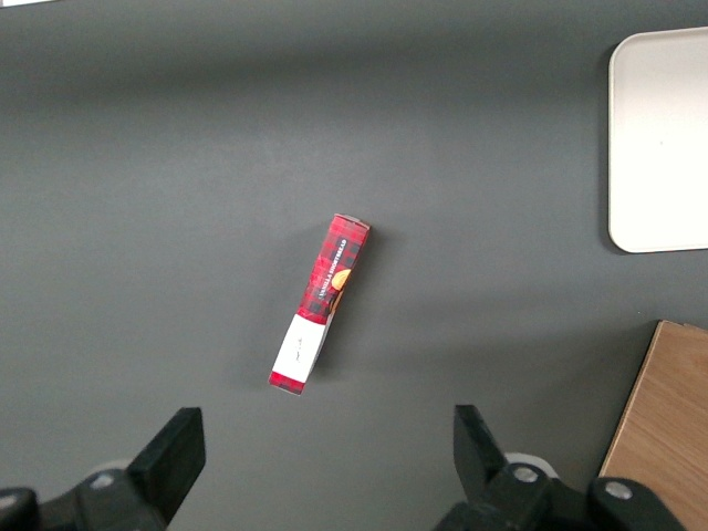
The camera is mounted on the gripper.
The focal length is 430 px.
Say whether pixel [461, 200] is located less than 1000mm from the camera that shot this.
Answer: Yes
What depth does the camera see pixel [655, 466] at in mm?
Answer: 497mm
How far off is pixel [667, 61] from whoever took this picture in mm?
Answer: 506mm
Let me check the distance from pixel [655, 466] to pixel [461, 200]. Use mm.
Answer: 384mm
camera to pixel [483, 185] distance pls
Use mm.
Answer: 531mm
Tell me how far it is between pixel [71, 471] and pixel [667, 61]. Use mm.
Answer: 955mm
depth of pixel [131, 323]
Use mm.
Answer: 571mm
